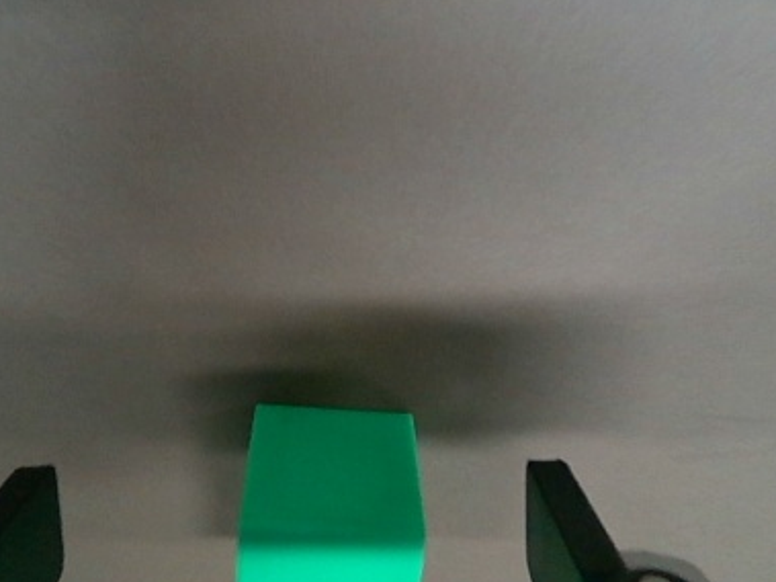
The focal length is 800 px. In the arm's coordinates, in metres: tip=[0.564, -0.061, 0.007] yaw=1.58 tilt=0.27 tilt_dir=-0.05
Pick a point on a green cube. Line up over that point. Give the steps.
Green cube: pixel (330, 537)
Spot straight below the gripper: (294, 476)
Gap right in the picture ≈ 0.007 m
Gap up in the picture ≈ 0.005 m (measured in the arm's xy plane; from this camera angle, the point appears below the landing spot)
Picture right, in the arm's axes = (cos(yaw), sin(yaw)) = (cos(1.58), sin(1.58)) = (-0.009, 1.000)
Picture up, in the arm's axes = (-sin(yaw), cos(yaw)) = (-1.000, -0.009)
Move = gap right × picture right + gap up × picture up = 0.007 × (-0.009, 1.000) + 0.005 × (-1.000, -0.009) = (-0.005, 0.007) m
New position = tip + move = (0.564, -0.061) + (-0.005, 0.007) = (0.559, -0.054) m
Length of the move = √((-0.005)² + 0.007²) = 0.009 m
Already lined up (within 0.02 m)? 0.009 < 0.02, so yes
